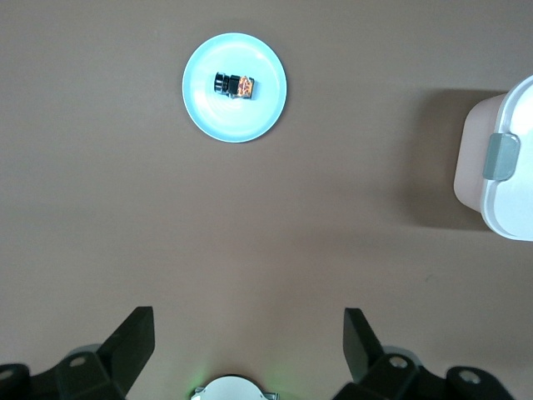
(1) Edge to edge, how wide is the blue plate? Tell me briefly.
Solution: Close to 18.4 centimeters.
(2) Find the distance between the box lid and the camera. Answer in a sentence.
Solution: The depth is 44.5 centimeters.
